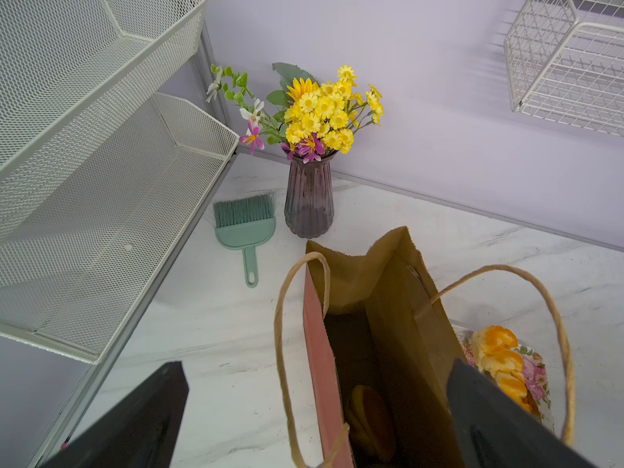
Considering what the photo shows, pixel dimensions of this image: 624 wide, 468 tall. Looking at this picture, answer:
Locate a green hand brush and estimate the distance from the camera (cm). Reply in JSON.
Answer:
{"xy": [244, 227], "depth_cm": 55.7}

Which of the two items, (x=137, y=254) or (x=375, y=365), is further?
(x=375, y=365)

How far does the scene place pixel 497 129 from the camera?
0.455 meters

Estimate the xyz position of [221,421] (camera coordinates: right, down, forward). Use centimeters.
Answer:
(-13.2, 26.0, 40.0)

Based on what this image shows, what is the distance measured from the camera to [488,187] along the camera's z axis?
0.552 metres

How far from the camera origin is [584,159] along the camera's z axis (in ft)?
1.458

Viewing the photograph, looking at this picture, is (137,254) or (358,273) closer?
(358,273)

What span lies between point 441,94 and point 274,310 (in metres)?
0.463

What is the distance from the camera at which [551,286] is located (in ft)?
1.655

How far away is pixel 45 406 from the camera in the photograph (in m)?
0.412

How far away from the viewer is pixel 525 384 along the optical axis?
0.383 meters

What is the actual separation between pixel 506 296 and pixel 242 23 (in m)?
0.685

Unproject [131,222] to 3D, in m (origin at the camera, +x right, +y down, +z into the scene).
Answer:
(-0.275, -0.017, 0.420)

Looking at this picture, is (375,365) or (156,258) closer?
(156,258)

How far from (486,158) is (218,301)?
0.577 m

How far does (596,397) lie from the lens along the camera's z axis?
0.409m

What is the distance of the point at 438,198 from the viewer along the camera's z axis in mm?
618

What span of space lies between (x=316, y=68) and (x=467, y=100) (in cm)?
27.3
